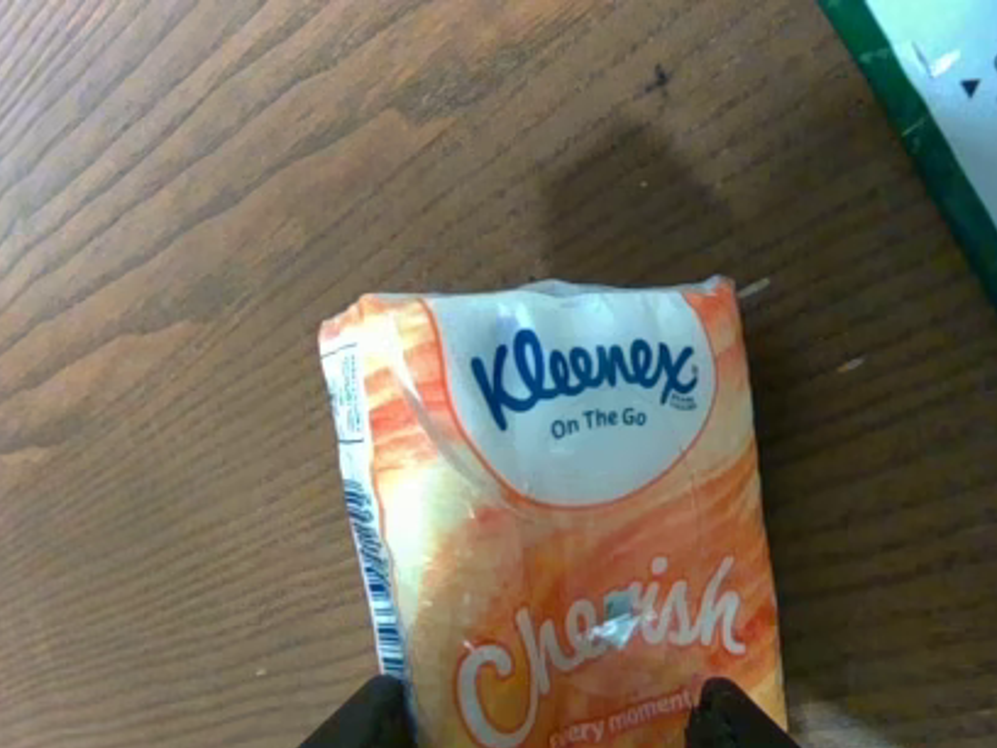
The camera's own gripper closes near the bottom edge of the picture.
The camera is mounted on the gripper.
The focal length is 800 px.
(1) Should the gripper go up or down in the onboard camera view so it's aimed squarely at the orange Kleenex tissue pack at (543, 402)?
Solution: Up, in the camera frame.
